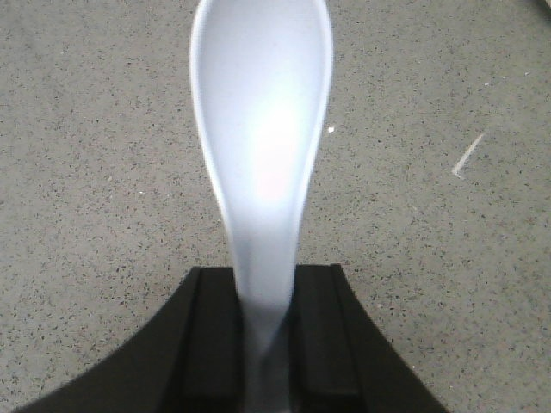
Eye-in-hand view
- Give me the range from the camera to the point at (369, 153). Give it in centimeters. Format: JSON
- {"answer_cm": 41.8}
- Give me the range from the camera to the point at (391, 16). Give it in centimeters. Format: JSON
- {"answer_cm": 50.3}
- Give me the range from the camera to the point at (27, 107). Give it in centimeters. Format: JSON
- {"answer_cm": 44.1}
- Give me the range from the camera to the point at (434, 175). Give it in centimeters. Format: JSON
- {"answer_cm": 40.7}
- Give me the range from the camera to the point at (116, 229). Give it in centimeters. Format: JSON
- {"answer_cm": 38.1}
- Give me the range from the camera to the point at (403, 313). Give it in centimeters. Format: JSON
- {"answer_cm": 35.0}
